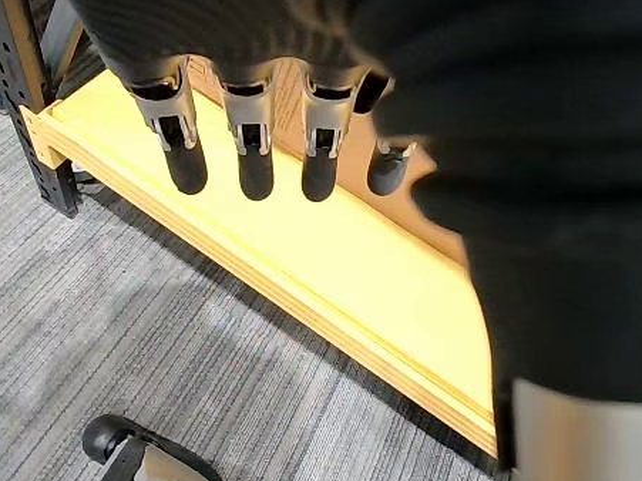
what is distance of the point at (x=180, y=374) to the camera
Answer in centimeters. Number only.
53
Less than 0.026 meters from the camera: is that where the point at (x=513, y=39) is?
No
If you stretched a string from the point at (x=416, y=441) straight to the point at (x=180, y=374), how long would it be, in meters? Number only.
0.35
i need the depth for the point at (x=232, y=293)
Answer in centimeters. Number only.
60
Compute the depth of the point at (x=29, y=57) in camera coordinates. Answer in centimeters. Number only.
38
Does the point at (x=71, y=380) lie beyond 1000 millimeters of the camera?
No
